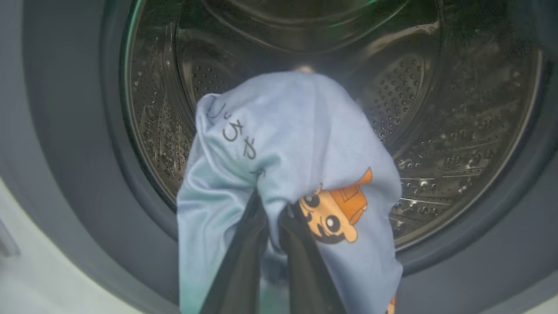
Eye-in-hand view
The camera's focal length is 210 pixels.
[INFO] distance between the surface at (x=403, y=288) and the surface at (x=464, y=249) (cm): 6
[INFO] the surface at (x=464, y=249)/the surface at (x=66, y=232) farther from lens: surface at (x=464, y=249)
[INFO] depth to the surface at (x=462, y=299) (cm): 14
